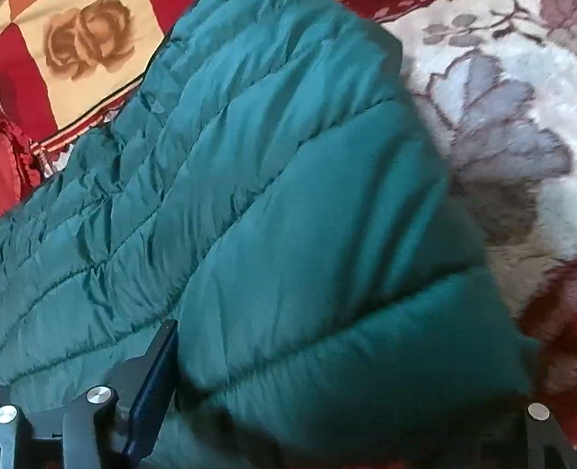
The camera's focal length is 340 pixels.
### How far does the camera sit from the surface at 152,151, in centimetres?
about 15.5 centimetres

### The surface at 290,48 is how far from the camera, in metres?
about 0.113 metres

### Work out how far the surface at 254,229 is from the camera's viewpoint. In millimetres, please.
about 96 millimetres

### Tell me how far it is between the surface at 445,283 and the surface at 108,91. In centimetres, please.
about 56.0 centimetres

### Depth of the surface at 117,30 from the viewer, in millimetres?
about 419 millimetres

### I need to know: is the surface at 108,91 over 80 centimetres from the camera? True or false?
false

